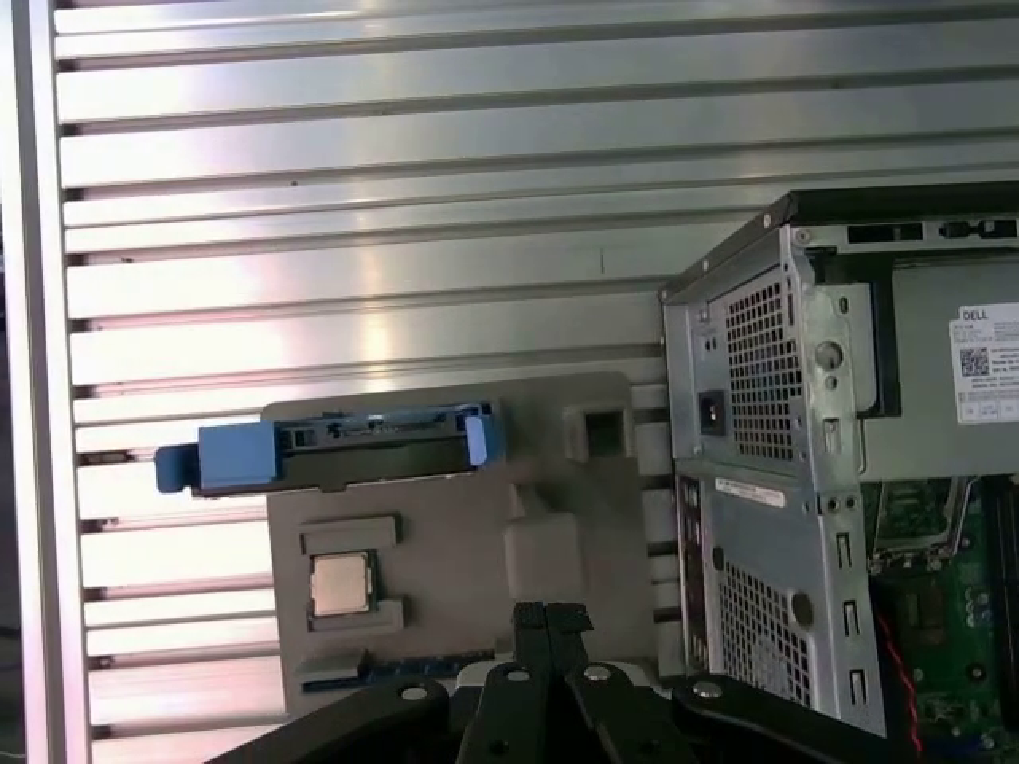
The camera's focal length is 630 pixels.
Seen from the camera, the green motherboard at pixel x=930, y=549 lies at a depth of 357 mm.
